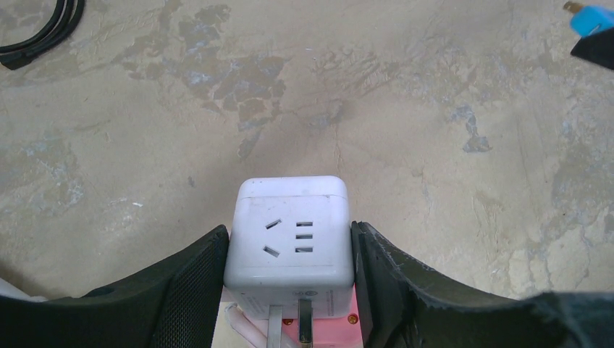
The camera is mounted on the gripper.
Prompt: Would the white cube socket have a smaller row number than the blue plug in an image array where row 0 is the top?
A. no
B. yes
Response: A.

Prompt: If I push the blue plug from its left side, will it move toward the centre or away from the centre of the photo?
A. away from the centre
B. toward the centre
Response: A.

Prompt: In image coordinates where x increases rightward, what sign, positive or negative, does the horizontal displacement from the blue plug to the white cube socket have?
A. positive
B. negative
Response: B.

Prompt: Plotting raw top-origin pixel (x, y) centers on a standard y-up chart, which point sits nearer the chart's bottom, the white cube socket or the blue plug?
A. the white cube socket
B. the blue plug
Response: B.

